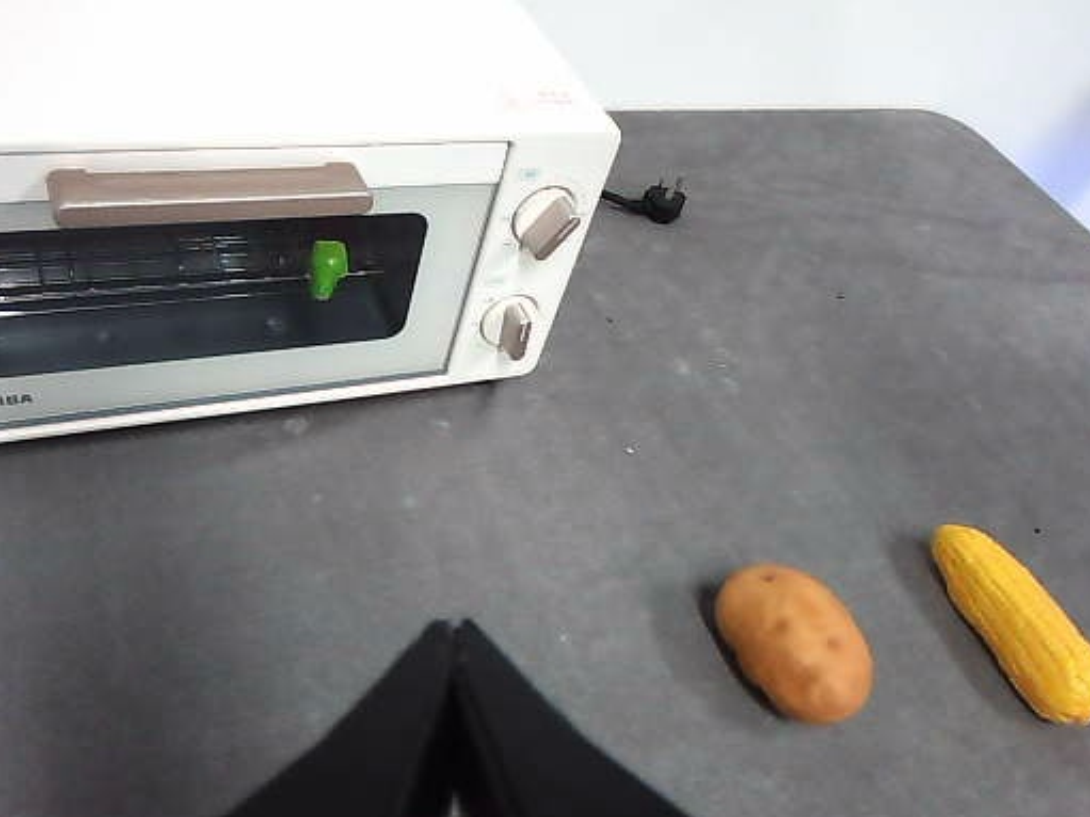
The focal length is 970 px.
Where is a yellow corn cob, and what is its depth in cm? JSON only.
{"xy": [1020, 619], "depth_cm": 56.0}
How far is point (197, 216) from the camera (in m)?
0.41
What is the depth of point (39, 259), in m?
0.43
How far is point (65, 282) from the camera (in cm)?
45.1
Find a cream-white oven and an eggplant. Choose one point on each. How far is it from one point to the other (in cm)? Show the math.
Cream-white oven: at (214, 178), depth ≈ 41.8 cm
Eggplant: at (327, 269), depth ≈ 50.4 cm
Gap in the image plane ≈ 4.4 cm
Depth gap = 50.4 − 41.8 = 8.6 cm
Straight-line distance = √(gap in the image plane² + depth gap²) = √(4.4² + 8.6²) = 9.7 cm
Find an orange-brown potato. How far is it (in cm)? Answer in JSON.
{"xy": [792, 643], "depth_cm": 49.8}
